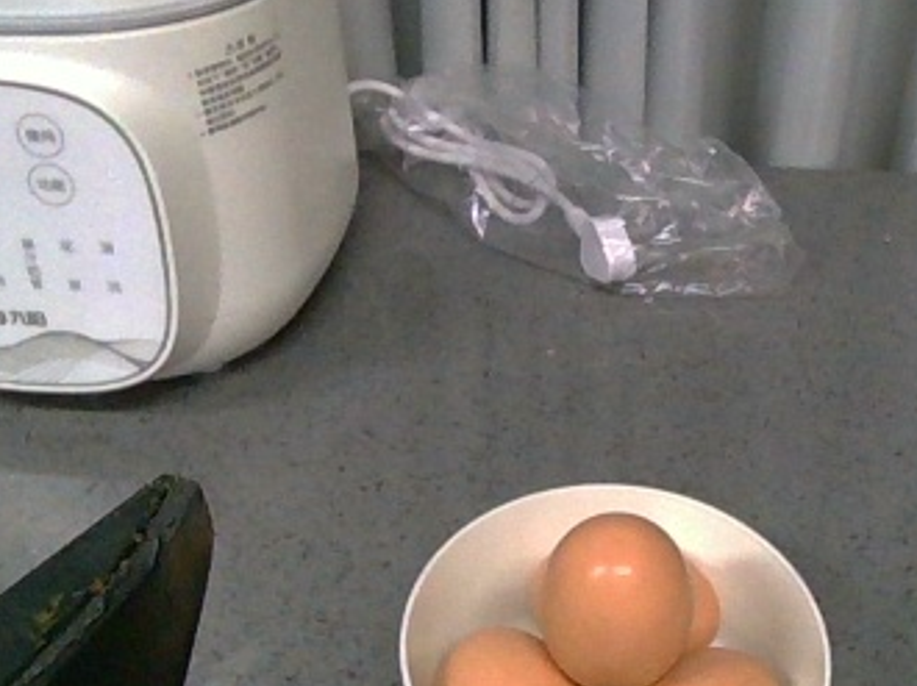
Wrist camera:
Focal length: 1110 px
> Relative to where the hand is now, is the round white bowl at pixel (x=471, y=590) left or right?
Left
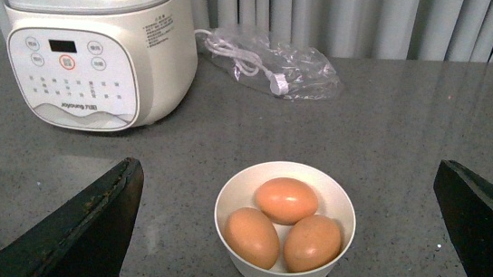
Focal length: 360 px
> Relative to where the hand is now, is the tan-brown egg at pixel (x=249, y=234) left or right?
Left
